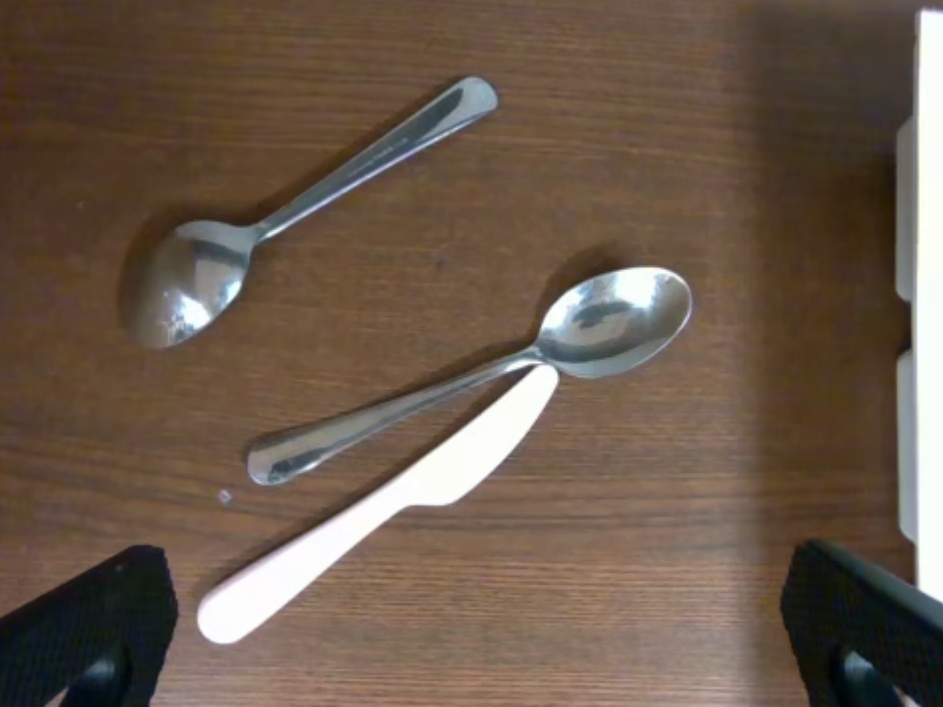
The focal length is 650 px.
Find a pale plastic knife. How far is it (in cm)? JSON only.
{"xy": [248, 598], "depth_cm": 26.3}
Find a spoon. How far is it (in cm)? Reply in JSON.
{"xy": [622, 314], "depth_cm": 27.8}
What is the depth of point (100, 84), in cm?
28.5
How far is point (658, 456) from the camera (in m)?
0.277
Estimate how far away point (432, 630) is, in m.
0.266
